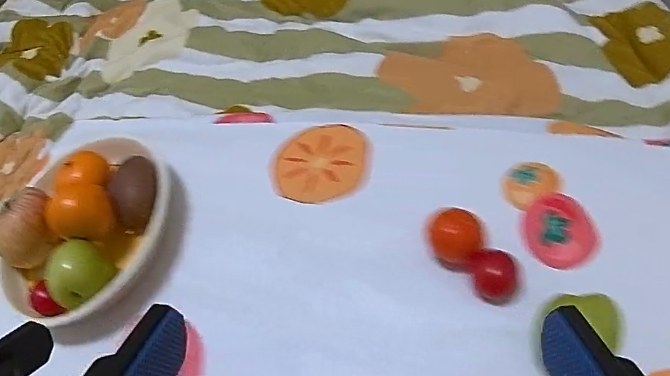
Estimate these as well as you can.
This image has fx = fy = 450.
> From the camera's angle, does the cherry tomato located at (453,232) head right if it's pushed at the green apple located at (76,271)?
No
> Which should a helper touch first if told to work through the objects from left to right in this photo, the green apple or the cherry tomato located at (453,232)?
The green apple
